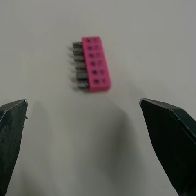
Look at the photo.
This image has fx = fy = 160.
Planning a pinch grasp on the pink bit holder seen at (x=93, y=63): how wide is it?
Answer:
0.026 meters
